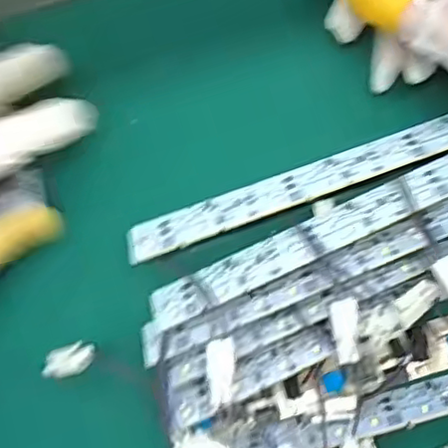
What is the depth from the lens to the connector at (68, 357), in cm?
27.5
